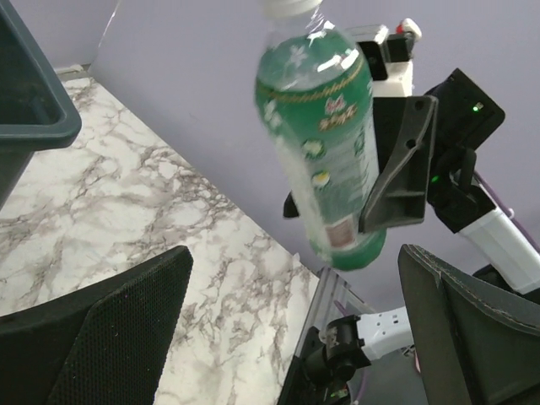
lateral correction for the bottle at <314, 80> (inches; positive means right): +0.4
lateral correction for the bin at <13, 111> (inches; use signs: + is right): -7.7
remaining TCP advance to the bin at <13, 111> (inches): 5.1
the bottle along-axis offset from the gripper tips (inches): 2.9
